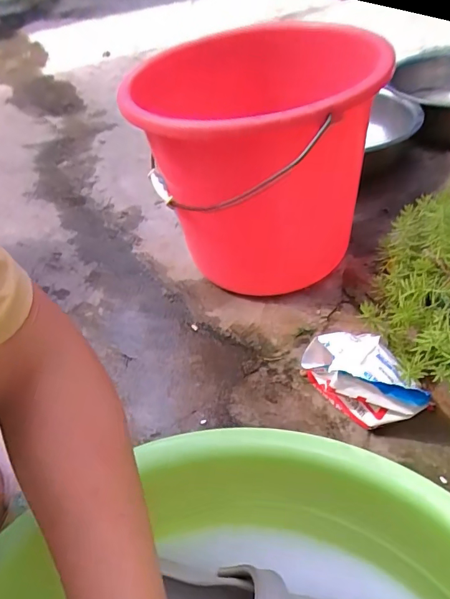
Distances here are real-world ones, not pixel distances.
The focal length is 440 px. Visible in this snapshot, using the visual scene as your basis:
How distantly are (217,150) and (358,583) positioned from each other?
42.7 cm

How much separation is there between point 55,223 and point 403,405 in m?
0.813

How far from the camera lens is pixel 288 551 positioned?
1.242 ft

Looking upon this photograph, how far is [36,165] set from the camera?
1.177 m

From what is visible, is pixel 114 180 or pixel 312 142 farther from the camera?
pixel 114 180

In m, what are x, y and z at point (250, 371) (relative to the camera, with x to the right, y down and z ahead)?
(0.036, 0.103, 0.636)

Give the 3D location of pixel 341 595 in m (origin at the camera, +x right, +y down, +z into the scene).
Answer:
(0.095, 0.241, 0.360)

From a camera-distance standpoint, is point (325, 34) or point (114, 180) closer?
point (325, 34)

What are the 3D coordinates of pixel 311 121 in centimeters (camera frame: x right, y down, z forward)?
(8.8, -18.3, 45.4)

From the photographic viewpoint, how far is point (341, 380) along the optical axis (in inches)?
19.96

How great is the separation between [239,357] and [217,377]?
0.047 metres

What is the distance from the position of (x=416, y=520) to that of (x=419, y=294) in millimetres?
241

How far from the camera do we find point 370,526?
0.353 meters

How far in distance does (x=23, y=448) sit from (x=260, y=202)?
414 millimetres

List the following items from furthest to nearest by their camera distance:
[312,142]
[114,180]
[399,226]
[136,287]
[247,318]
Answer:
[114,180] > [136,287] > [247,318] > [399,226] > [312,142]

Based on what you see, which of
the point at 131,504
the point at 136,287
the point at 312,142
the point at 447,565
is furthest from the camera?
the point at 136,287

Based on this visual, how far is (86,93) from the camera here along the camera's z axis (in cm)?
162.2

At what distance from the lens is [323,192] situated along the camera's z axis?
58.2 centimetres

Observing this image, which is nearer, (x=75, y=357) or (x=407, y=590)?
(x=75, y=357)

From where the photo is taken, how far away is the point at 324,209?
0.621m

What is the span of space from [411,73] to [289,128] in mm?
784

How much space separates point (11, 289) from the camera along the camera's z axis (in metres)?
0.216

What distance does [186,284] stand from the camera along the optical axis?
77.3cm
